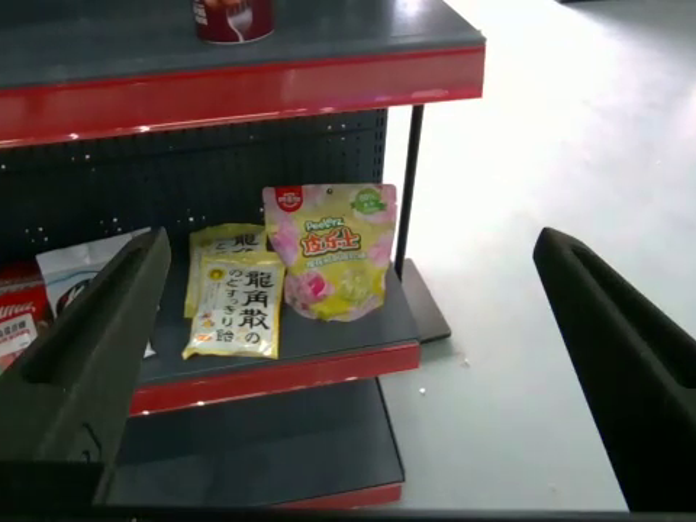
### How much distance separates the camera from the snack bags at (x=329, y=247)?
0.64 m

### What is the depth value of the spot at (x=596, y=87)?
2.34 m

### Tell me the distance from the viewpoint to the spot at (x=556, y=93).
2.30 m

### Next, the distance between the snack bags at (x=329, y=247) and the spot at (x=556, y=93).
2.07 m

